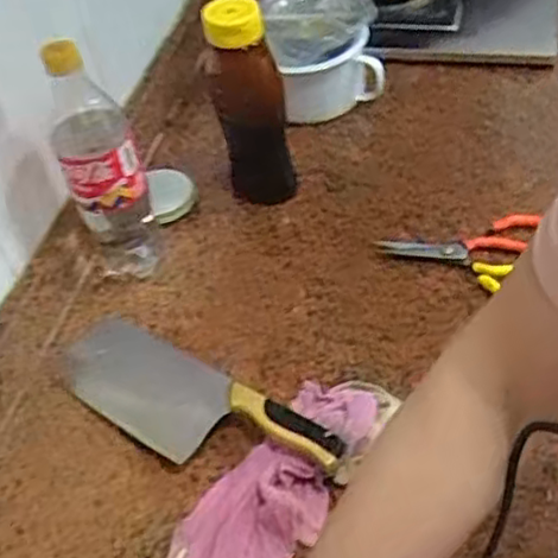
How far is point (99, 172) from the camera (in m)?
0.691
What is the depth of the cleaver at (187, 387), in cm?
67.1
